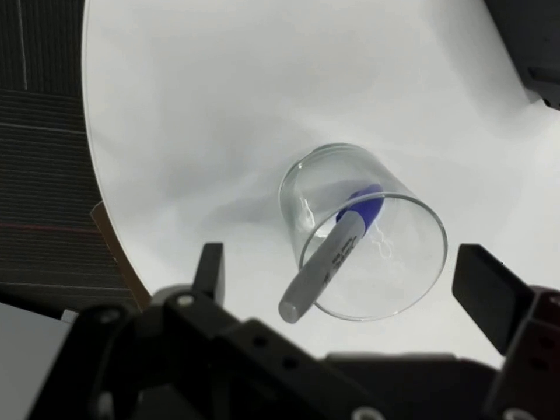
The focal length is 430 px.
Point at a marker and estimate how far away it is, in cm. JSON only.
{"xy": [356, 216], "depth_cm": 26.1}
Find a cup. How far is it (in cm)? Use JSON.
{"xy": [331, 167], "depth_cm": 28.9}
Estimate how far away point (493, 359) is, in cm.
41.5
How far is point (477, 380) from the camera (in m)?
0.09
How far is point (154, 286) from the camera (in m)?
0.34
